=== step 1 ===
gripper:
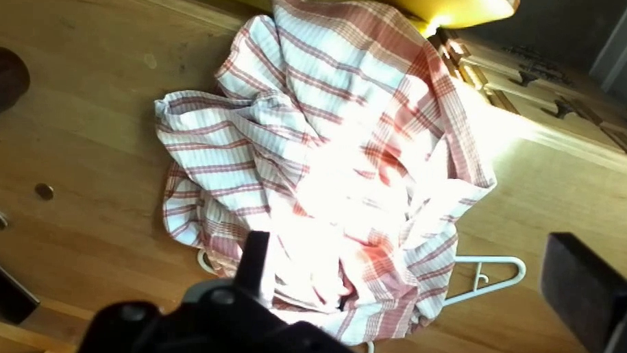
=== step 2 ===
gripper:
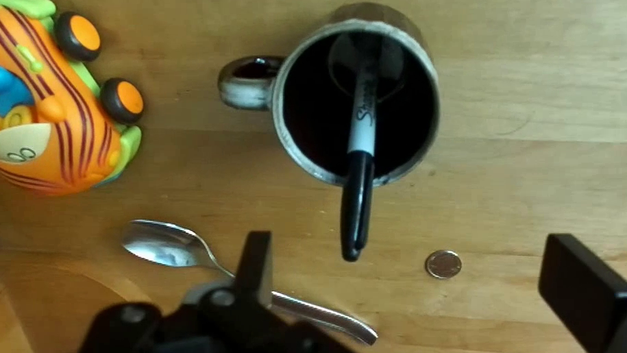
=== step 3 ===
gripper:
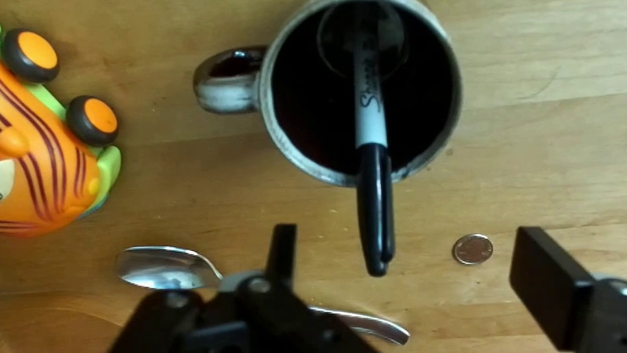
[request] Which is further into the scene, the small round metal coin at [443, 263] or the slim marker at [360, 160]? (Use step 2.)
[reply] The small round metal coin
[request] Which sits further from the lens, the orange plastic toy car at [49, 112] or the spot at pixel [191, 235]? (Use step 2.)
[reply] The spot at pixel [191, 235]
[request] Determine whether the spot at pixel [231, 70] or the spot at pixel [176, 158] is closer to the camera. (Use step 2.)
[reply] The spot at pixel [231, 70]
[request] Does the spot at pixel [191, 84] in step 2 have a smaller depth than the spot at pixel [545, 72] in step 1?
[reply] Yes
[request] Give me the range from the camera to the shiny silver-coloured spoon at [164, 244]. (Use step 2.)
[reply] 36.1 cm
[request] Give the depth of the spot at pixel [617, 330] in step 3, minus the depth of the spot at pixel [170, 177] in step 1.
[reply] -51.3 cm
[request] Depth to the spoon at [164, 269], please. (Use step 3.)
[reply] 32.7 cm
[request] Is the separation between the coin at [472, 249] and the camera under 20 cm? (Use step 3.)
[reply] No
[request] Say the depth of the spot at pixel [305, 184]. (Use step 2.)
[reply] 33.9 cm
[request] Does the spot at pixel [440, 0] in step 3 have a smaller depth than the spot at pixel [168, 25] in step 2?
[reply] Yes
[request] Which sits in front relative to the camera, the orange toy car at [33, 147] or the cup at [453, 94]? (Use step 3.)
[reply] The cup
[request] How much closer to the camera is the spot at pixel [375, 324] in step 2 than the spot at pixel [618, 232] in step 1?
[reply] 20.5 cm
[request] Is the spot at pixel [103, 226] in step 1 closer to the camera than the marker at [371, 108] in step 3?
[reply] No
